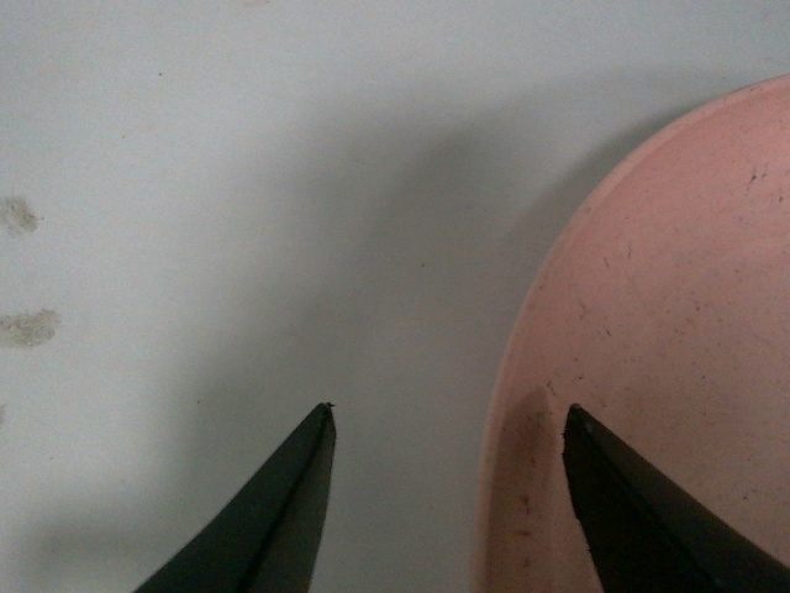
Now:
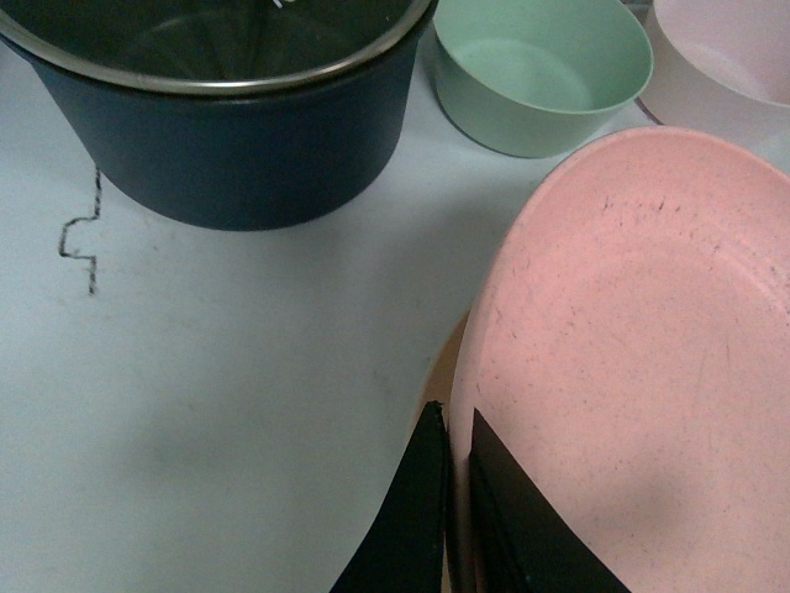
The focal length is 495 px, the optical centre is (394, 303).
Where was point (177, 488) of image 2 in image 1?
out of view
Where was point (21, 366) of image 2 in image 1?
out of view
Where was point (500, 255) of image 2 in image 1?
moved
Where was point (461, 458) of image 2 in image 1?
on the gripper
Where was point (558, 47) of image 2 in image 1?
out of view
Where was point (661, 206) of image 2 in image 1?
out of view
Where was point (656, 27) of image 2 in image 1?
out of view
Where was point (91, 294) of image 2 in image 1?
out of view
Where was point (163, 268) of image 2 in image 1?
out of view
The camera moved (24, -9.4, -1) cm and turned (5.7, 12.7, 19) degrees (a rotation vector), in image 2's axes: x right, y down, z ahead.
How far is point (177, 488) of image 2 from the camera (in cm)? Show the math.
Match in image 1: out of view, so can't triangulate
Depth by eye ≈ 17.7 cm
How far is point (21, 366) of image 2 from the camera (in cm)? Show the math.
Match in image 1: out of view, so can't triangulate
Depth by eye ≈ 19.0 cm
